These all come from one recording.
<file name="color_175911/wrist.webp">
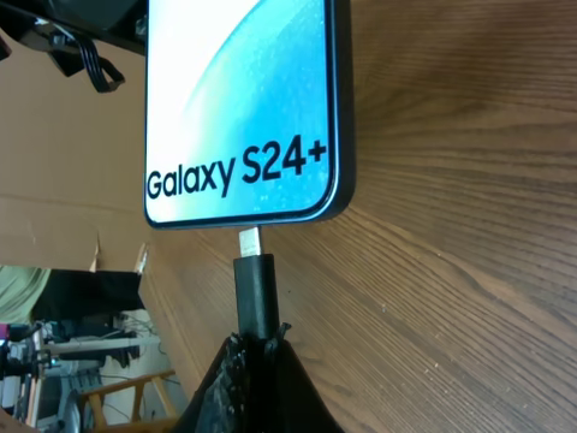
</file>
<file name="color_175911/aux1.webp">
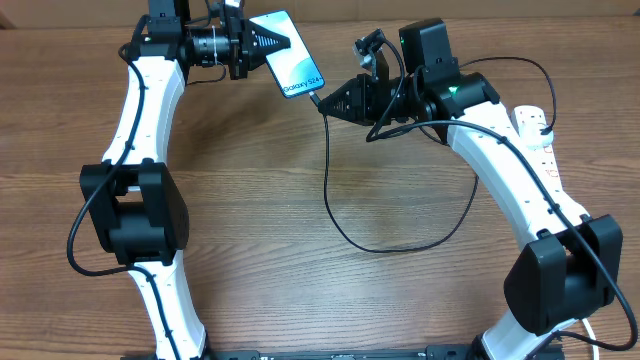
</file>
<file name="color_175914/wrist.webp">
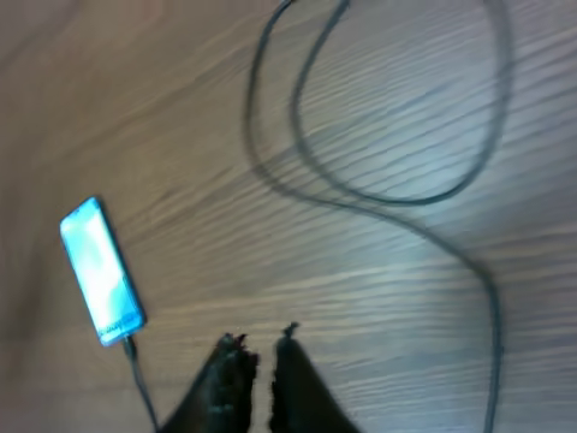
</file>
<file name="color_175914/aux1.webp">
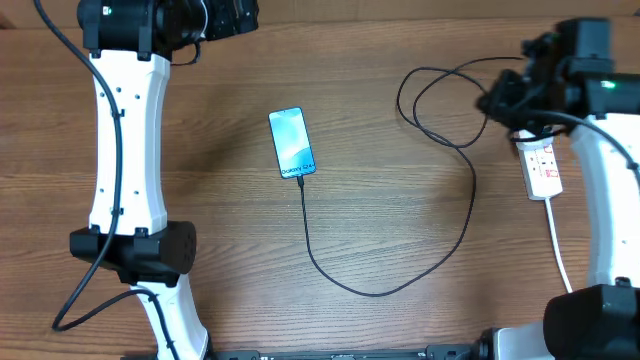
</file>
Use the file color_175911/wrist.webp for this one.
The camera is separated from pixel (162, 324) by 78cm.
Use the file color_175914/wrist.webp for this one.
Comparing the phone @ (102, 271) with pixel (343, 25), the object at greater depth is the phone @ (102, 271).
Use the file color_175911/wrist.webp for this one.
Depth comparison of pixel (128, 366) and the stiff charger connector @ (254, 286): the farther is pixel (128, 366).
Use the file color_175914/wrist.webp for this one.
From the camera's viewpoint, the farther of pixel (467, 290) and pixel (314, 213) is pixel (314, 213).
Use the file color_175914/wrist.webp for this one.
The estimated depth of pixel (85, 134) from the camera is 45cm.
